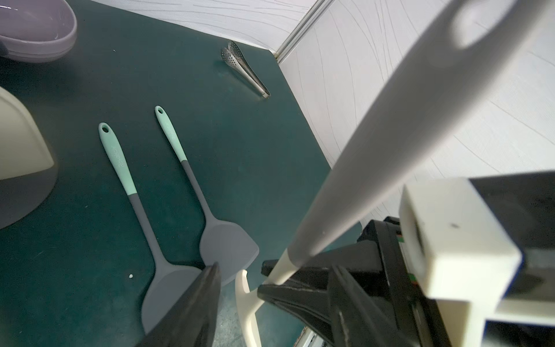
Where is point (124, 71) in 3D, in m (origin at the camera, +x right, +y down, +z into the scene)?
(-0.272, -0.163, 0.353)

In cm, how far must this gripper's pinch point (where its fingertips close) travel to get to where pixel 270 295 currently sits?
6.1

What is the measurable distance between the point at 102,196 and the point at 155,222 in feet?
0.245

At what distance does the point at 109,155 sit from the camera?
0.944 ft

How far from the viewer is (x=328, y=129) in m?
0.731

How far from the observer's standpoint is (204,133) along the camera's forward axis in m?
0.415

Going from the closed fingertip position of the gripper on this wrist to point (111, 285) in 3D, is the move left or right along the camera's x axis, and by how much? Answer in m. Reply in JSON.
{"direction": "left", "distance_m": 0.204}

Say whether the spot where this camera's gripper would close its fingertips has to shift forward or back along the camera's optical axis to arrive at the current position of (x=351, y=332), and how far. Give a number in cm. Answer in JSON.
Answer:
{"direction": "back", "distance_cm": 2.9}

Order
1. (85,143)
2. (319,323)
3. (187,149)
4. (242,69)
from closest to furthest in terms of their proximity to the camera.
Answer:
(319,323) < (85,143) < (187,149) < (242,69)

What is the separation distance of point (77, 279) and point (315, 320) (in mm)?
277

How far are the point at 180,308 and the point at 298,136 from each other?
1.977 feet

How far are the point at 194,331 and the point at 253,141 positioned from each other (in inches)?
17.78

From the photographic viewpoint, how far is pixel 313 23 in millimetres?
685

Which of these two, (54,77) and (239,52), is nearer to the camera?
(54,77)

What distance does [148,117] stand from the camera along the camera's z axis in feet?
1.150

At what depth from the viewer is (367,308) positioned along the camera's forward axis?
0.066m

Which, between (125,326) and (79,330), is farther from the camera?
(125,326)

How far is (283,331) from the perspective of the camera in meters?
0.362

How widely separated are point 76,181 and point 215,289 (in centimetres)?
29.5

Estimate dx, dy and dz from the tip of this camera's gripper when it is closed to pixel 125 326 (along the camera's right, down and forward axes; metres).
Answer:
(-0.182, 0.131, 0.142)

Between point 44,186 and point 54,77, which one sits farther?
point 54,77

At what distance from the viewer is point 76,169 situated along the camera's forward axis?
26.2 cm

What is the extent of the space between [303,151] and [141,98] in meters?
0.440

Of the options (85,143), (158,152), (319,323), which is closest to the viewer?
(319,323)

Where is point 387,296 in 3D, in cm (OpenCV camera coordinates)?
(7.3, 7.8, 12.6)

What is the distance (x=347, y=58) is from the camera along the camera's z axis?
2.101ft

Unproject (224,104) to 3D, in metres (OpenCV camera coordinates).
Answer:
(-0.123, -0.147, 0.483)
